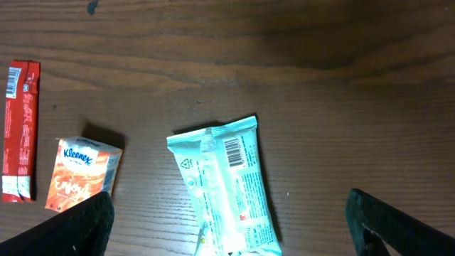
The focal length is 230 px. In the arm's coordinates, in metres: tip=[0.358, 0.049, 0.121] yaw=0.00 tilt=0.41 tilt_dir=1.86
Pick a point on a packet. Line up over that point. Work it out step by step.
Packet: at (214, 150)
Where the gripper would land: (241, 162)
Offset right in the picture ≈ -0.024 m
Offset up in the picture ≈ 0.011 m
Picture right, in the arm's axes = (cos(yaw), sin(yaw)) = (cos(0.00), sin(0.00)) = (1.000, 0.000)
Picture up, in the arm's axes = (-sin(yaw), cos(yaw)) = (0.000, 1.000)
Move = offset right × picture right + offset up × picture up = -0.024 × (1.000, 0.000) + 0.011 × (0.000, 1.000) = (-0.024, 0.011) m
New position = tip + move = (0.358, 0.049) + (-0.024, 0.011) = (0.334, 0.060) m
Length of the move = √((-0.024)² + 0.011²) = 0.026 m
Lined up before moving (within 0.02 m)? 0.026 ≥ 0.02, so no
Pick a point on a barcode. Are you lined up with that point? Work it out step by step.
Barcode: at (15, 71)
Where the gripper would land: (241, 162)
Offset right in the picture ≈ -0.238 m
Offset up in the picture ≈ 0.088 m
Picture right, in the arm's axes = (cos(yaw), sin(yaw)) = (cos(0.00), sin(0.00)) = (1.000, 0.000)
Picture up, in the arm's axes = (-sin(yaw), cos(yaw)) = (0.000, 1.000)
Move = offset right × picture right + offset up × picture up = -0.238 × (1.000, 0.000) + 0.088 × (0.000, 1.000) = (-0.238, 0.088) m
New position = tip + move = (0.358, 0.049) + (-0.238, 0.088) = (0.120, 0.137) m
Length of the move = √((-0.238)² + 0.088²) = 0.254 m
Lined up (within 0.02 m)? 0.254 ≥ 0.02, so no
